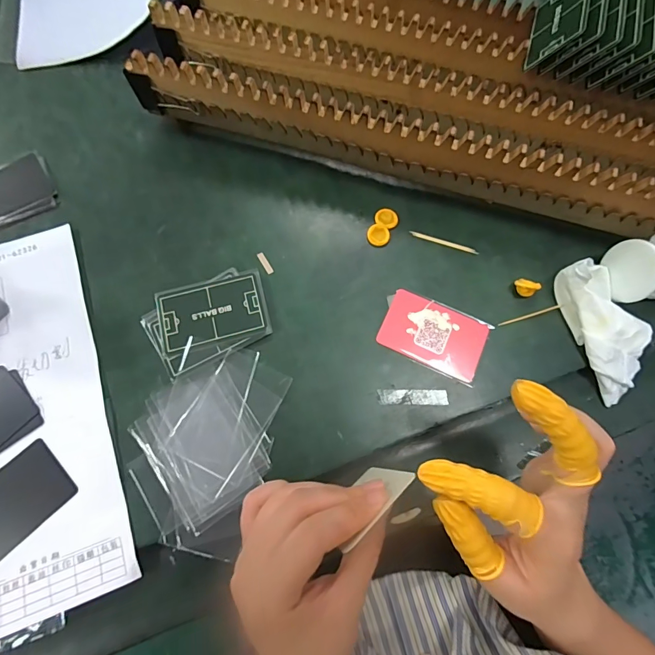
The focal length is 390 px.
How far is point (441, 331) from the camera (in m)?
0.33
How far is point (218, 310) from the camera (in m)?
0.33
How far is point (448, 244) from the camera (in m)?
0.36
